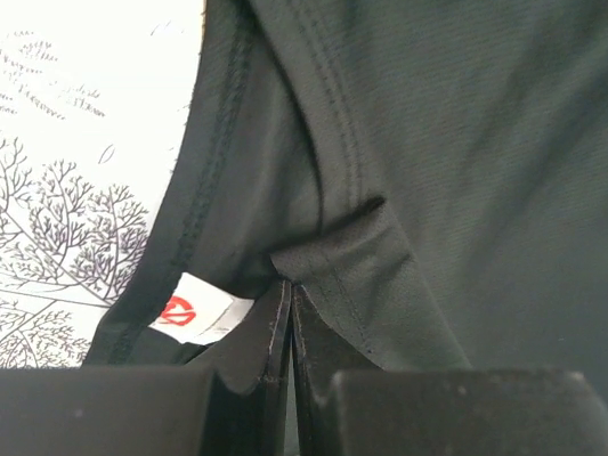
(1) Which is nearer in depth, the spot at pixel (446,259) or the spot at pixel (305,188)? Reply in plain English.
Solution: Closer: the spot at pixel (305,188)
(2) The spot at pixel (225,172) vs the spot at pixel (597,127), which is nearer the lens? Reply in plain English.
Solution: the spot at pixel (225,172)
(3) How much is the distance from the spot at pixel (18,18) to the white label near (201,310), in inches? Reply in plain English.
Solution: That's roughly 3.7 inches.
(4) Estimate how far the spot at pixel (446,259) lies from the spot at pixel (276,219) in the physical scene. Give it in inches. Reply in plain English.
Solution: approx 2.6 inches
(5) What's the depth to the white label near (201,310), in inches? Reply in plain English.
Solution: Somewhere near 5.7 inches.
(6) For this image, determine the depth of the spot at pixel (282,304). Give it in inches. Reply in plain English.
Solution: It's roughly 4.8 inches from the lens.
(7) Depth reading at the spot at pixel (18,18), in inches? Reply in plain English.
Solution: 4.2 inches from the camera.
